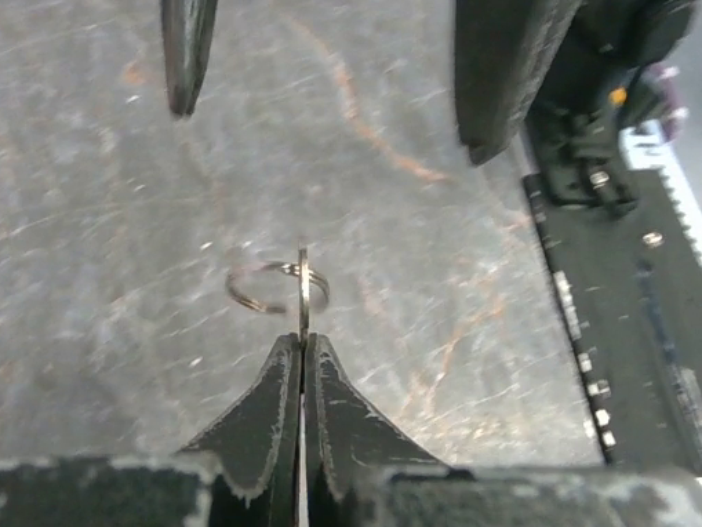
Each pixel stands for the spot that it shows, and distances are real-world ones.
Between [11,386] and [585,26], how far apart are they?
40.2cm

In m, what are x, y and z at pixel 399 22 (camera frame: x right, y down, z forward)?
(0.038, -0.193, 0.485)

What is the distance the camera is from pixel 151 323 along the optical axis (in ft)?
1.052

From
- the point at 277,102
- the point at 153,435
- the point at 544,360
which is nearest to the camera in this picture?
the point at 153,435

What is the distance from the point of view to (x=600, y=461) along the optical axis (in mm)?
341

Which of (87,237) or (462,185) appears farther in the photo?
(462,185)

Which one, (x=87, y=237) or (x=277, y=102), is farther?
(x=277, y=102)

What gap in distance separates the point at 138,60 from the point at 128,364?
0.728 ft

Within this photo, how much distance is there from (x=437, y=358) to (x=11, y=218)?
259 mm

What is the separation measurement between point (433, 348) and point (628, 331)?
0.132 metres

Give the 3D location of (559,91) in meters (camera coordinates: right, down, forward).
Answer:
(0.150, -0.124, 0.443)

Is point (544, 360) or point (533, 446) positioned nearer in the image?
point (533, 446)

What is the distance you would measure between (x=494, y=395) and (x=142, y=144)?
10.44 inches

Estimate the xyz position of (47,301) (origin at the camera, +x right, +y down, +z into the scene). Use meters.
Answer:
(-0.165, 0.021, 0.313)

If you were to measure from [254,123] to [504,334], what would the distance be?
21.3 cm

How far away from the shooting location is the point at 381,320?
35.2 centimetres

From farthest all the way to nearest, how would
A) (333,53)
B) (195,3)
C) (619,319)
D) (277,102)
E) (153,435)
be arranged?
(333,53), (277,102), (619,319), (153,435), (195,3)

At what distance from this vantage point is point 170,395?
0.304m

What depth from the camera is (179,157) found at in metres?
0.376

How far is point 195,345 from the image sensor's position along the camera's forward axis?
1.051 ft

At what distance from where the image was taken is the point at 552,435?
1.121 feet

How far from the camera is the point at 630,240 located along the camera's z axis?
423 millimetres

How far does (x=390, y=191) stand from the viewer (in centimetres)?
40.1
